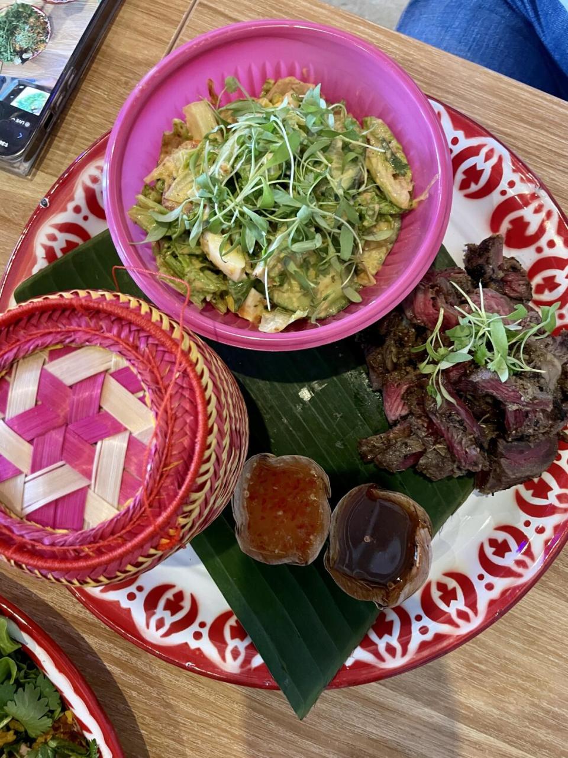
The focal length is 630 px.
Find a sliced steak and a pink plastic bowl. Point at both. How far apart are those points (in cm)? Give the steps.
Sliced steak: at (509, 389), depth: about 33.1 cm
Pink plastic bowl: at (338, 81), depth: about 35.6 cm
Offset in the image plane: about 19.4 cm
Depth offset = 35.6 - 33.1 = 2.5 cm
Total distance = sqrt(offset in the image plane^2 + depth offset^2) = sqrt(19.4^2 + 2.5^2) = 19.6 cm
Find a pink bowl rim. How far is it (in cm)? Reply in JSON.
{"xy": [245, 334], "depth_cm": 32.3}
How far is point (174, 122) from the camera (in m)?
0.344
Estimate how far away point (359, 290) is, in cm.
34.4
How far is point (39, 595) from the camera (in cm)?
38.6
